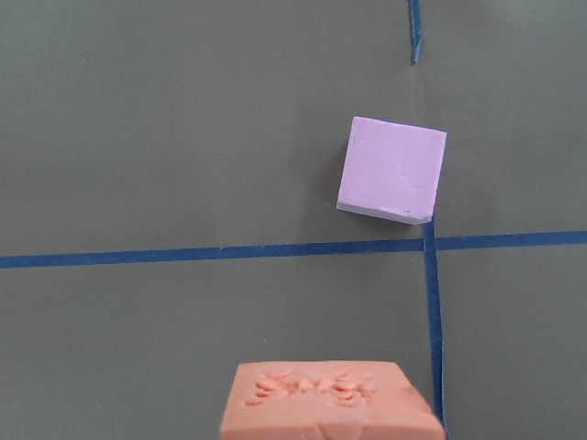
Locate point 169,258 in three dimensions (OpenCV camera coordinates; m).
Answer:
(-0.102, 0.031, 0.351)

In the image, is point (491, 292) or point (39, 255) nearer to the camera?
point (491, 292)

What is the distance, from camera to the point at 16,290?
0.36 meters

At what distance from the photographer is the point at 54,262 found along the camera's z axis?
1.178ft

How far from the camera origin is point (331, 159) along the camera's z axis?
344 mm

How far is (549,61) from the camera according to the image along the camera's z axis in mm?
333

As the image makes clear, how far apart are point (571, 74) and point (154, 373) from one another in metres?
0.41

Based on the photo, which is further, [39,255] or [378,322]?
[39,255]

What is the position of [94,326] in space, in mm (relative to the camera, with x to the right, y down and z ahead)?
(-165, 87, 354)

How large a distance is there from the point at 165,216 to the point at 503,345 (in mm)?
287

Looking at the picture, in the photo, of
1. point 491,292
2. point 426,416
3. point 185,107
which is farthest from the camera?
point 185,107

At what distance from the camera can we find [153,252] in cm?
35.2

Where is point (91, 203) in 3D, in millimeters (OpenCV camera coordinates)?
(-170, -16, 358)

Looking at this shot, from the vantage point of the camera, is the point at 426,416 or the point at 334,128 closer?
the point at 426,416

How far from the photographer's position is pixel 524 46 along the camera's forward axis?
1.100 ft

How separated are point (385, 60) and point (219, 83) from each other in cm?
13.7

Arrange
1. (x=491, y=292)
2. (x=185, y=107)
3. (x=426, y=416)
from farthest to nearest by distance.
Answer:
(x=185, y=107) > (x=491, y=292) > (x=426, y=416)

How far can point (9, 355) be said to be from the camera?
359 mm

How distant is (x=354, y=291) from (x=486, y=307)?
102 millimetres

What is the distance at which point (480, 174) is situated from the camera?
334mm

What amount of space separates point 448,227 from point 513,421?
15.5cm

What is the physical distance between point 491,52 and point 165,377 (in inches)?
14.55

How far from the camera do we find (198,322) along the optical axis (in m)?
0.35
